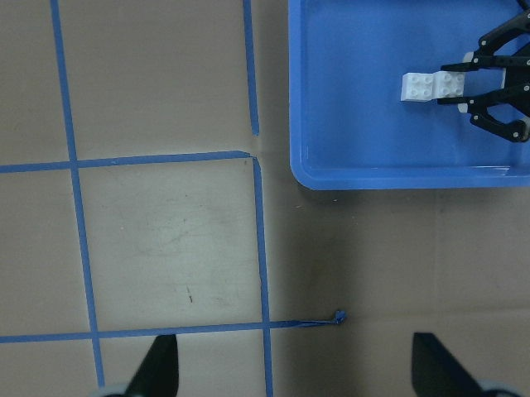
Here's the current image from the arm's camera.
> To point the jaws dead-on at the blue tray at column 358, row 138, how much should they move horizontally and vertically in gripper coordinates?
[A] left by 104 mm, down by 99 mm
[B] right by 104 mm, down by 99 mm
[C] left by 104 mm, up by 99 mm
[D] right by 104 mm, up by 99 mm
D
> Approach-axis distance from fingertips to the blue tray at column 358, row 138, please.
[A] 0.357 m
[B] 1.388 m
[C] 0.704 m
A
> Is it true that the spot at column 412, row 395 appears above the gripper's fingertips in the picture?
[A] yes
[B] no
B
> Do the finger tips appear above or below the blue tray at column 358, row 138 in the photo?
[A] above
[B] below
B
